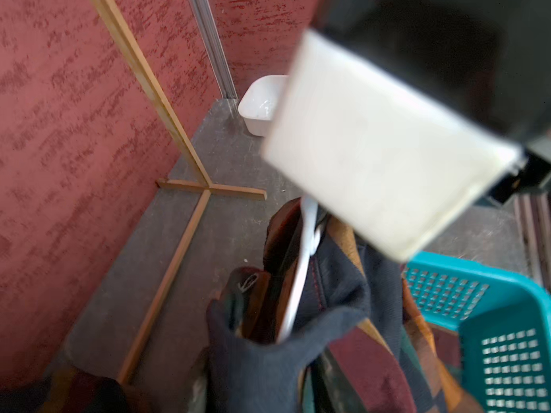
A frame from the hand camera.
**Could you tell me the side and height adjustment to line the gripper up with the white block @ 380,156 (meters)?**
0.016 m right and 0.077 m up.

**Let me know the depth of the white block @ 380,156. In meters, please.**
It's 0.036 m away.

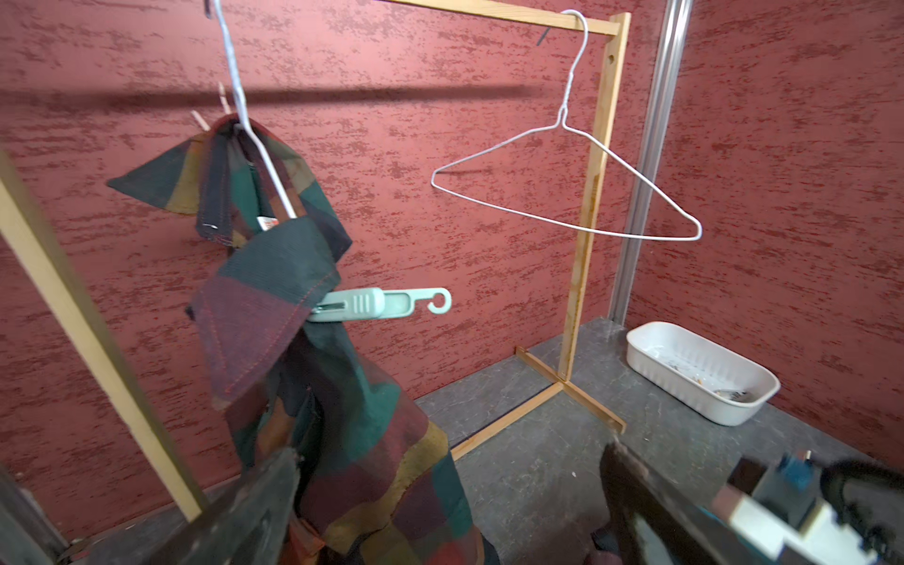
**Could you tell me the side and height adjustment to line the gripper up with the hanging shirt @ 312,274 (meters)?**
0.070 m left and 0.017 m up.

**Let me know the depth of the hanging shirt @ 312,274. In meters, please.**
It's 0.162 m away.

